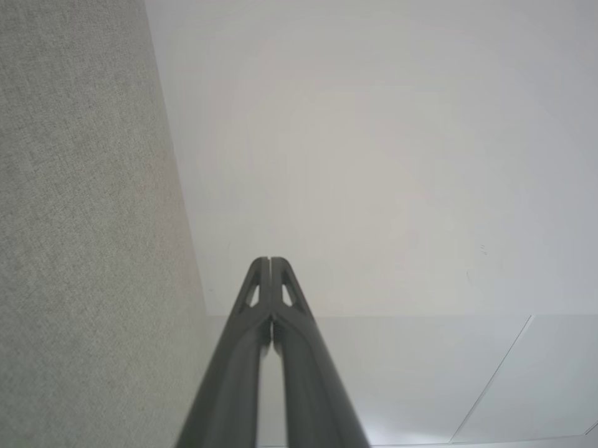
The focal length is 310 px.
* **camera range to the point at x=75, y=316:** 175 mm.
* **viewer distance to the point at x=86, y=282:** 185 mm.
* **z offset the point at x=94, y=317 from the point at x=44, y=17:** 47 mm.
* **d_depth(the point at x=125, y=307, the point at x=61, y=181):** 67 mm.
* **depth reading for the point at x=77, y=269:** 176 mm.
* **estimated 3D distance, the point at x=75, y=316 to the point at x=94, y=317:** 18 mm.
